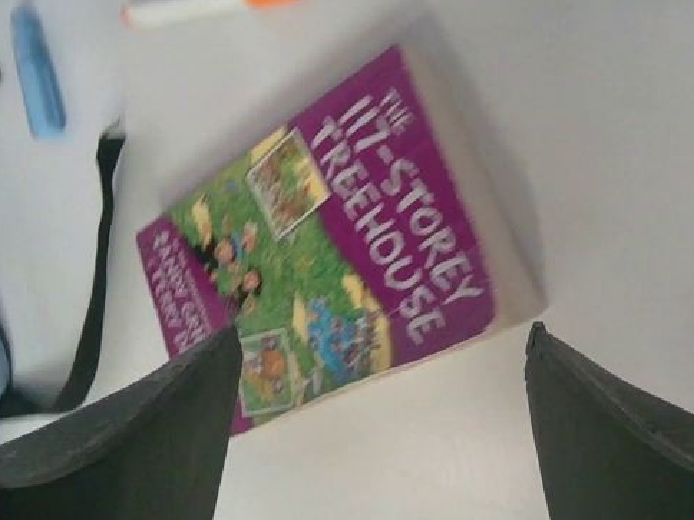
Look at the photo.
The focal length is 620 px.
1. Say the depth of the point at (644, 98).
22.8 cm.
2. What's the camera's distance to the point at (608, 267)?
24.4 cm.
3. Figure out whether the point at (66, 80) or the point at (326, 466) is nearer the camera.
The point at (326, 466).
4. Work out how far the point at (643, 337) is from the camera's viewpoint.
24.0 cm.
